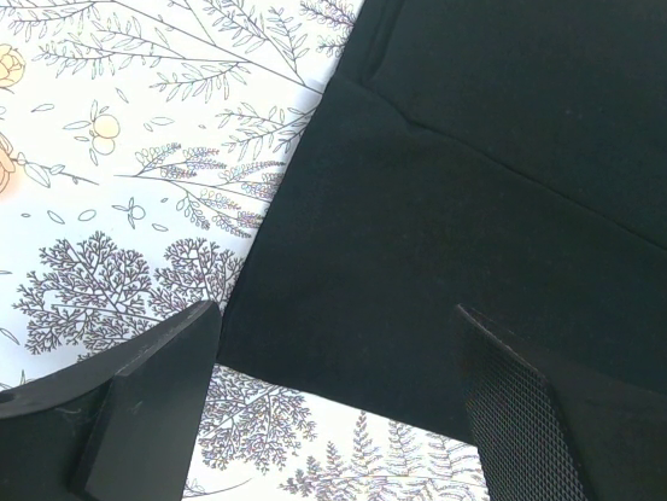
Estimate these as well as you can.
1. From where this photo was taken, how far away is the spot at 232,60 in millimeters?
199 mm
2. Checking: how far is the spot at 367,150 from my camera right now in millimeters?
211 mm
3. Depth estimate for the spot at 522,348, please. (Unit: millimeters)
101 mm
